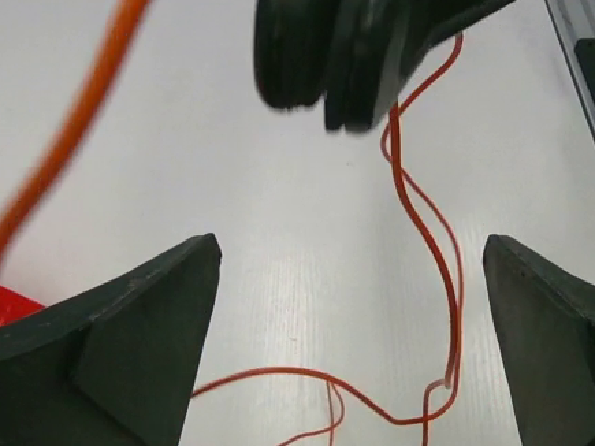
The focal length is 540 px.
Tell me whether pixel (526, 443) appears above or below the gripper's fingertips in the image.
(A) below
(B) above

A

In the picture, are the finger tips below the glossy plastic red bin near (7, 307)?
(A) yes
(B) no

B

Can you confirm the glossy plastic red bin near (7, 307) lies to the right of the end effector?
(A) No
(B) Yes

A

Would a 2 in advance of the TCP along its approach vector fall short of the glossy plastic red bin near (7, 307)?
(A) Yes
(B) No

A

